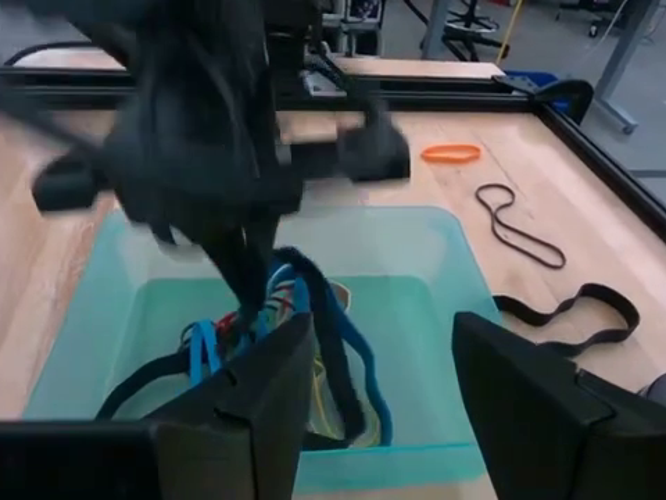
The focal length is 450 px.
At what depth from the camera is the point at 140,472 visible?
1.40 inches

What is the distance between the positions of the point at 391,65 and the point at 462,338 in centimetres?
67.8

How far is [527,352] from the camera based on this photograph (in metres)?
0.080

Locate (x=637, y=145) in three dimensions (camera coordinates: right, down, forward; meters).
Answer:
(1.726, -0.594, 2.510)

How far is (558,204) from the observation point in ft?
1.580

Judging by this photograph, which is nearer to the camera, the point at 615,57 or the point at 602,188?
the point at 602,188

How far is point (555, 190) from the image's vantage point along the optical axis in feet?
1.639

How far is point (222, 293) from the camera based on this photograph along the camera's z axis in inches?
13.70

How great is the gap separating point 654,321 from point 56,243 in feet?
1.642

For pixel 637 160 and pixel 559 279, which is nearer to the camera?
pixel 559 279

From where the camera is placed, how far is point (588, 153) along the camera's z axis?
55.3cm

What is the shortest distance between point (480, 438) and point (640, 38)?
127.40 inches

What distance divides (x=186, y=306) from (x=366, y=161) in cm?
20.2

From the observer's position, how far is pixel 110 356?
295 mm

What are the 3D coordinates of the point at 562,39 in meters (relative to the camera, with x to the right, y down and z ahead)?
(1.802, -1.651, 3.489)

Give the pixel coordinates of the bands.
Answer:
(322, 317)

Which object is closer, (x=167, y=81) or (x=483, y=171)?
(x=167, y=81)

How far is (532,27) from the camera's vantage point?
366.6 centimetres
